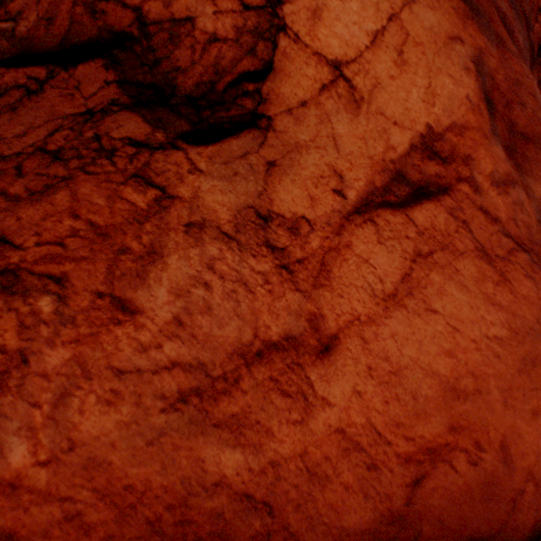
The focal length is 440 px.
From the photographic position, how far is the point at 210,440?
5.75m

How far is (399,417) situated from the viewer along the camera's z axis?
6.48 meters

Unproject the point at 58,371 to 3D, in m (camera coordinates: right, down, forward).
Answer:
(-2.40, 1.14, 5.23)

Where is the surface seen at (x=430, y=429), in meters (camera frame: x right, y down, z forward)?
(2.47, 2.41, 6.72)

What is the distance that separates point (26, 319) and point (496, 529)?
298 inches

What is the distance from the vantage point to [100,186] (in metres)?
6.03

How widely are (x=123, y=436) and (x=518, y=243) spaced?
7.28 metres

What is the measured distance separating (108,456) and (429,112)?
7.05m

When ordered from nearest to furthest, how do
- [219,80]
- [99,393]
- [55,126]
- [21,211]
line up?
[99,393]
[21,211]
[55,126]
[219,80]

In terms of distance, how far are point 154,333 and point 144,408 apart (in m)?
0.88

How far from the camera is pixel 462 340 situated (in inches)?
272

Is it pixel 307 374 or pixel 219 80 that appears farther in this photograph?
pixel 219 80

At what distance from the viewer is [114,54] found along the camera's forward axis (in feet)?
24.8

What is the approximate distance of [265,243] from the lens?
20.1ft

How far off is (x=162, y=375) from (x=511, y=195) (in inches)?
269

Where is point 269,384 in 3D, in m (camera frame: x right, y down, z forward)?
(0.00, 1.49, 5.92)

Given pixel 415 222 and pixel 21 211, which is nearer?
pixel 21 211

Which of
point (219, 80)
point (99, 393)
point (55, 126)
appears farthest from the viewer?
point (219, 80)

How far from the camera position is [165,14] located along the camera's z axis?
747cm

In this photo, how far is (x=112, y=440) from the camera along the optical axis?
17.3ft

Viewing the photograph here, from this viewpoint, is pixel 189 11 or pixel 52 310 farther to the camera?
pixel 189 11

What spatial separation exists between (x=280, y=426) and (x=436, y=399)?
2.55 m

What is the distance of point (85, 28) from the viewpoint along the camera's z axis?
7684mm
